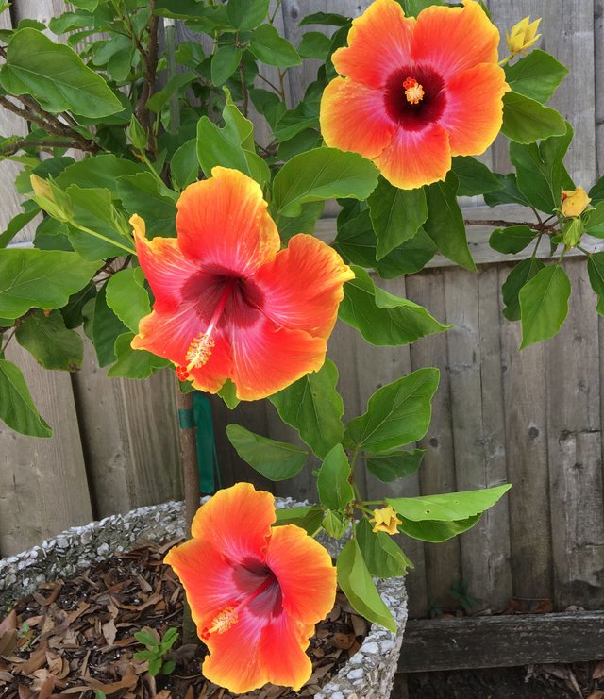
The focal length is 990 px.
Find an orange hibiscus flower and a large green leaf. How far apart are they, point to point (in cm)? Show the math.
Orange hibiscus flower: pixel (238, 291), depth ≈ 70.5 cm
Large green leaf: pixel (447, 505), depth ≈ 74.1 cm
Difference across the image ≈ 22.1 cm
Depth difference = 74.1 − 70.5 = 3.6 cm
Distance = √(difference across the image² + depth difference²) = √(22.1² + 3.6²) = 22.4 cm
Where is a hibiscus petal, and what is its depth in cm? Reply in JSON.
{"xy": [226, 223], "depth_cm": 64.3}
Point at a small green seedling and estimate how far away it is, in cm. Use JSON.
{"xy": [157, 651], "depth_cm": 114.4}
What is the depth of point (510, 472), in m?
1.658
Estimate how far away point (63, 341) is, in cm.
107.0
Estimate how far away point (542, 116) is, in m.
0.784
